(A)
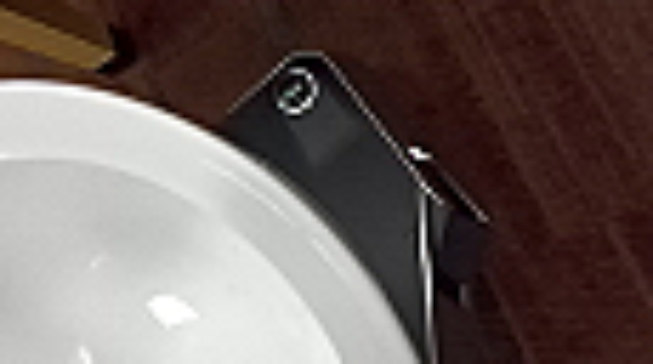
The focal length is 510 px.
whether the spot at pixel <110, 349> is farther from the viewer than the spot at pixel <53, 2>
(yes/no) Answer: no
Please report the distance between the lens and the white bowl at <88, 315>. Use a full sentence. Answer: Along the camera's viewing axis, the white bowl at <88, 315> is 6.7 inches out.
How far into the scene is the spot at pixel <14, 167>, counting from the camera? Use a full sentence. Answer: Measured from the camera, the spot at pixel <14, 167> is 6.3 inches away.
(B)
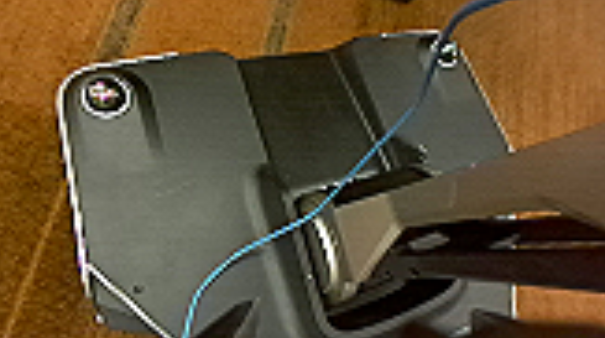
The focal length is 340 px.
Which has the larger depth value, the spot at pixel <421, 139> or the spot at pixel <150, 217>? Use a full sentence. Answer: Comparing the spot at pixel <150, 217> and the spot at pixel <421, 139>, the more distant object is the spot at pixel <421, 139>.
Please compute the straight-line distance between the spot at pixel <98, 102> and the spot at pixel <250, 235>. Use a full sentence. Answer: The spot at pixel <250, 235> lies at a distance from the spot at pixel <98, 102> of about 9.2 inches.
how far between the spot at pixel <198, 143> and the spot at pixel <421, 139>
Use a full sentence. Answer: The Euclidean distance from the spot at pixel <198, 143> to the spot at pixel <421, 139> measures 13.0 inches.
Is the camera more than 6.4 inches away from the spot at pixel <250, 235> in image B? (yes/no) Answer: yes
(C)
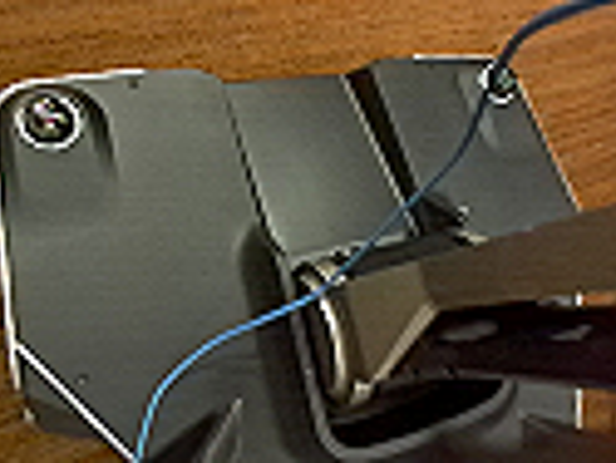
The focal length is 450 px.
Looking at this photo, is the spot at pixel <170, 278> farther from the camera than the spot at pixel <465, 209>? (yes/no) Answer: no
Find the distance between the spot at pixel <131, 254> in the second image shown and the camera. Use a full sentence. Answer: The spot at pixel <131, 254> in the second image shown is at a depth of 14.4 inches.
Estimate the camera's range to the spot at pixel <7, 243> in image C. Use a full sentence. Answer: The spot at pixel <7, 243> in image C lies at roughly 14.6 inches from the camera.
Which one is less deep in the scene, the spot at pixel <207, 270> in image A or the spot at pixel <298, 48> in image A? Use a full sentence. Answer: When the spot at pixel <207, 270> in image A and the spot at pixel <298, 48> in image A are compared by distance to the camera, the closer is the spot at pixel <207, 270> in image A.
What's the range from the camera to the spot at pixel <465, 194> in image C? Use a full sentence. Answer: In camera coordinates, the spot at pixel <465, 194> in image C has a depth of 21.1 inches.
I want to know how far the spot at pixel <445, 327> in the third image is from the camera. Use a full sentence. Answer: The distance between the lens and the spot at pixel <445, 327> in the third image is 12.7 inches.
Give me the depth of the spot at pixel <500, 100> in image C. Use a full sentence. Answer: The range from the camera to the spot at pixel <500, 100> in image C is 23.5 inches.
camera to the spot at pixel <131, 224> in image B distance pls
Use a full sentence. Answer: The spot at pixel <131, 224> in image B appears at a camera distance of 14.8 inches.
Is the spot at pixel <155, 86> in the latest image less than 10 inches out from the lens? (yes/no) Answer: no
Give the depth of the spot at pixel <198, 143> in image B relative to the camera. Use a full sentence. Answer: The estimated depth of the spot at pixel <198, 143> in image B from the camera is 16.6 inches.
